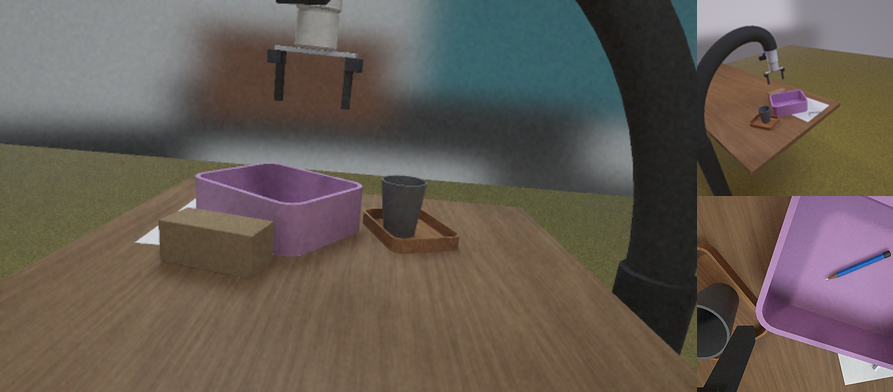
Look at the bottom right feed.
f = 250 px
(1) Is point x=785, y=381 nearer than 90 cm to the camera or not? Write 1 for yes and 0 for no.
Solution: 1
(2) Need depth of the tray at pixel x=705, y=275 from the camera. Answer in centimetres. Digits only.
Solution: 33.0
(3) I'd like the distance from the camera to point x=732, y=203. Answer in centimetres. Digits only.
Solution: 29.4
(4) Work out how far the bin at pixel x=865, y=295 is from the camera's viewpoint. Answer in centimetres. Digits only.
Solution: 33.3
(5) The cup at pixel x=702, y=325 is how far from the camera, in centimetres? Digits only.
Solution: 32.1
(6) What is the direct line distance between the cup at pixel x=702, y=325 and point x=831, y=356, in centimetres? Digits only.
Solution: 19.4
